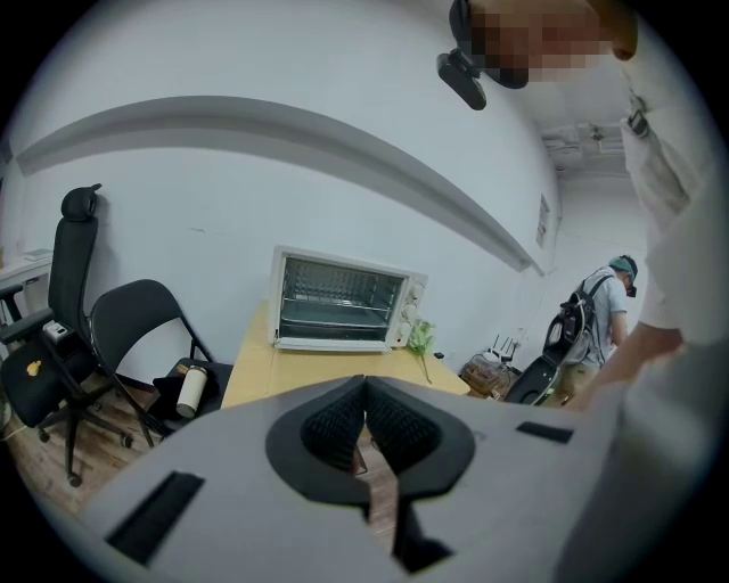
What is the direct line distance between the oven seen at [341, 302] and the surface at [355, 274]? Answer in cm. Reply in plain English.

The distance separating the oven seen at [341, 302] and the surface at [355, 274] is roughly 12.9 centimeters.

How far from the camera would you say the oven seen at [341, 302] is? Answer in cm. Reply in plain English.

The z-distance from the camera to the oven seen at [341, 302] is 66.9 centimeters.

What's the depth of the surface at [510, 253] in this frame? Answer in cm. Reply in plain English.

The surface at [510, 253] lies at roughly 143.4 centimeters from the camera.

